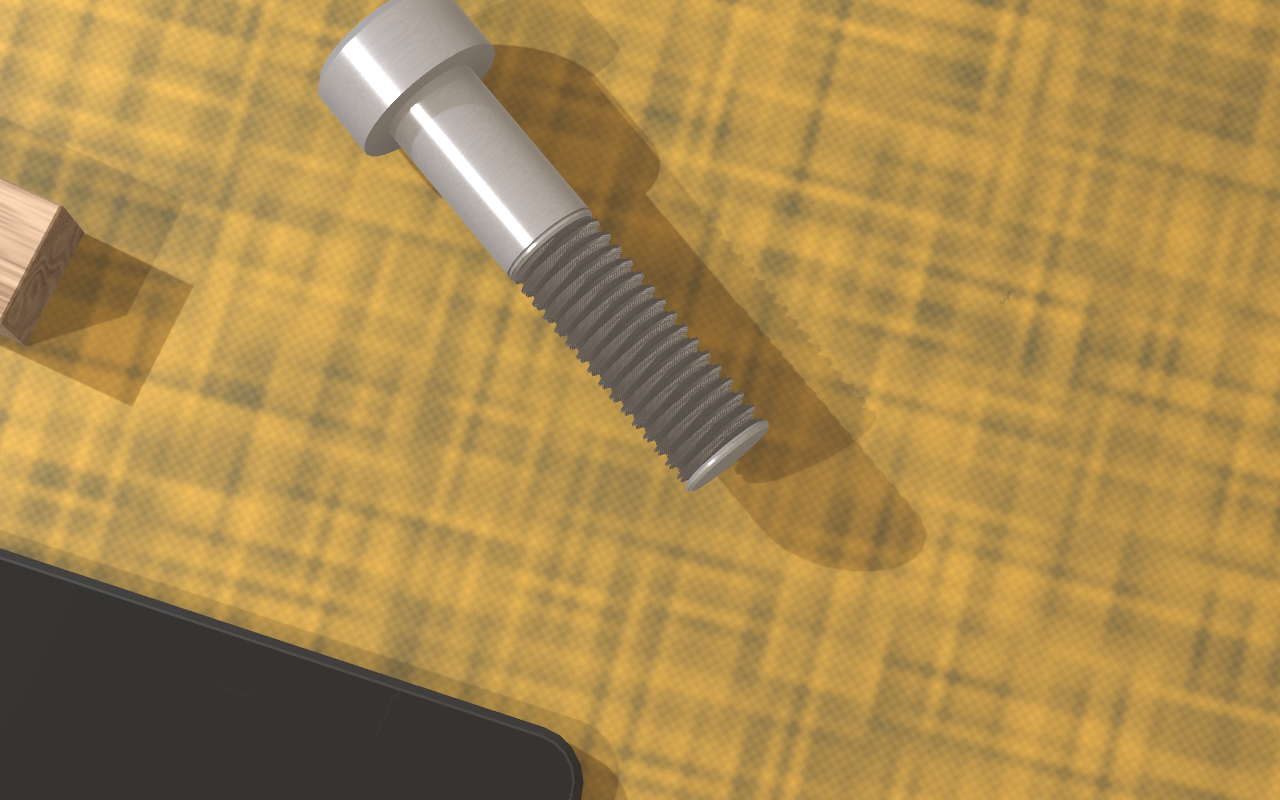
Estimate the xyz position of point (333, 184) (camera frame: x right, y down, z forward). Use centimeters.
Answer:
(-5.9, -4.1, 49.9)

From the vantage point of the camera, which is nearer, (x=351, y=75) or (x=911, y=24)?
(x=351, y=75)

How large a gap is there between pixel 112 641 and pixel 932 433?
15.6 centimetres

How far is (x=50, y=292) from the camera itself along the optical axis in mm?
492

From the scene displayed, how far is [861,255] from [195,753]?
155 mm

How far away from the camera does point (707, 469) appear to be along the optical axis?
465mm

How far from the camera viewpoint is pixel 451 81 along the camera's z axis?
47.7 cm

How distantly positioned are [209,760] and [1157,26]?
22.8 centimetres

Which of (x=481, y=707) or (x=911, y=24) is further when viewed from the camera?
(x=911, y=24)

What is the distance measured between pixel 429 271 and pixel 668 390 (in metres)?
0.057

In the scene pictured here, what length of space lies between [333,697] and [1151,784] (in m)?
0.150

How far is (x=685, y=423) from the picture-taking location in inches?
18.45

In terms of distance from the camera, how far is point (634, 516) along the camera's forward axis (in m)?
0.487

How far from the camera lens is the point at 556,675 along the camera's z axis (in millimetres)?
481

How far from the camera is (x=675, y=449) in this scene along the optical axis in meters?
0.470

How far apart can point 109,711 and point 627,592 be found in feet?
0.317

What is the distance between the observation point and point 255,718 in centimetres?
47.1

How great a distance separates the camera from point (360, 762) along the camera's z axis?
1.541 feet

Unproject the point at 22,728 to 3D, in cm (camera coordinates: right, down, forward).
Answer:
(-11.1, 5.9, 47.0)

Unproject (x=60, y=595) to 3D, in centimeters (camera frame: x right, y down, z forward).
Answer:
(-10.6, 3.6, 47.5)
